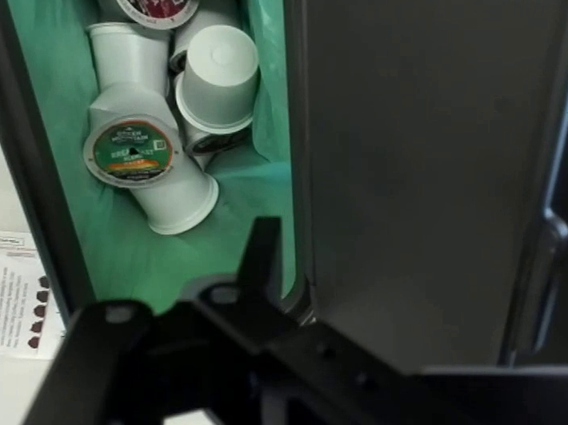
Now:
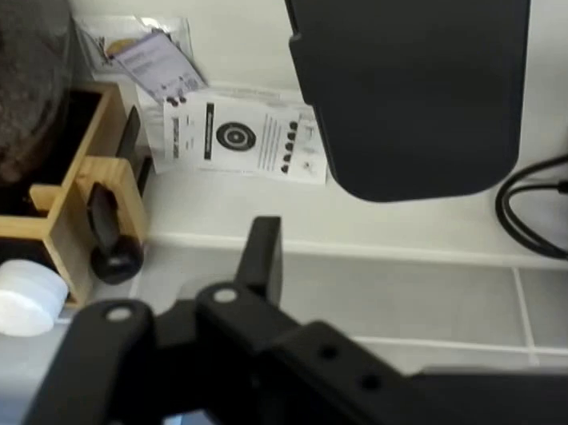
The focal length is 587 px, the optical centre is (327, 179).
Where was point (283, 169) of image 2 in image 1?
[32, 343]
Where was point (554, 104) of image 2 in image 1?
hidden
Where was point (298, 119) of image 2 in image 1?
hidden
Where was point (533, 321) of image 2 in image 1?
out of view
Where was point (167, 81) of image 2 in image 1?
out of view
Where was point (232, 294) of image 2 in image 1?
on the gripper
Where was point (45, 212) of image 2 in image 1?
out of view
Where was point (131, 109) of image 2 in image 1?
out of view
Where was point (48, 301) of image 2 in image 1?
out of view
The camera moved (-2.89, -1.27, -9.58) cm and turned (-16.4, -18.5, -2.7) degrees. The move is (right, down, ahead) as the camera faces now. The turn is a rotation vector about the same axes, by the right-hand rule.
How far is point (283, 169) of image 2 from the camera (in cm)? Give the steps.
Same point in image 1: (32, 343)
Lens distortion: small
Corrected for the turn = (32, 343) rotated by (16.4, 18.5, 2.7) degrees = (246, 154)
Disparity in x = 246 - 283 = -37 px
Pixels from centre = 246 - 327 = -81 px
Depth = (focal length · move right - pixels from centre · move ahead) / disparity = (587 · (-2.89) - (-81) · (-9.58)) / (-37) = (-1696.43 - 775.98) / (-37) = -2472.41 / (-37) = 66.8 cm
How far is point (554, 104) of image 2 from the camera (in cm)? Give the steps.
Same point in image 1: hidden, so can't triangulate
Estimated depth ≈ 59.4 cm
